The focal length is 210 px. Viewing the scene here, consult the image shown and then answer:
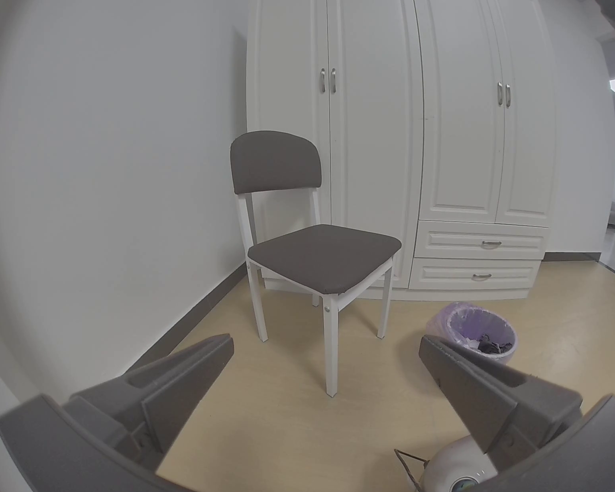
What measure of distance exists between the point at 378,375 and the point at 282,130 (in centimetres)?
106.0

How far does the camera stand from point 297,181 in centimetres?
73.5

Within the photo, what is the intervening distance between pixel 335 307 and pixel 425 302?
78.1 centimetres

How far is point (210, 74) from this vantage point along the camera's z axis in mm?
818

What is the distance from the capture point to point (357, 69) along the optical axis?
676mm

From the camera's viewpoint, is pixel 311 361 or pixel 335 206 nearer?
pixel 311 361

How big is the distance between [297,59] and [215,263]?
1080 mm

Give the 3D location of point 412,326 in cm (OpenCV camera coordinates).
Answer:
(46.7, 37.1, 83.2)

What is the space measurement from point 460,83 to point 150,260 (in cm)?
144.6

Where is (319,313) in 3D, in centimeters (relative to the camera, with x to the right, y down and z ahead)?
(5.3, 33.0, 98.6)

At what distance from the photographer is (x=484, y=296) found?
2.885 feet

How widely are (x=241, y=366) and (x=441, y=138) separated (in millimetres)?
1212

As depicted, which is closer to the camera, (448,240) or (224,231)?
(448,240)

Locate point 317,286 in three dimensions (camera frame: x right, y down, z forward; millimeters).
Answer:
(20, 85, 435)

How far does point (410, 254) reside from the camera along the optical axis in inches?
35.90

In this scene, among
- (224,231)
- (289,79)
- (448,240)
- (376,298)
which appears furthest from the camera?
(224,231)

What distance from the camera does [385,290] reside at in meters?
0.72

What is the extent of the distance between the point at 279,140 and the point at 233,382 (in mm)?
862

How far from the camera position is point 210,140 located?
93.3 centimetres

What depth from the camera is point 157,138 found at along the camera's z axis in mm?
643

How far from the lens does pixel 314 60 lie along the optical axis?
2.291 ft

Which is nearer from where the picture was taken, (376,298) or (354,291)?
(354,291)

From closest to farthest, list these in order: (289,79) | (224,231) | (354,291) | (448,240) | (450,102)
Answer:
(354,291) → (450,102) → (289,79) → (448,240) → (224,231)
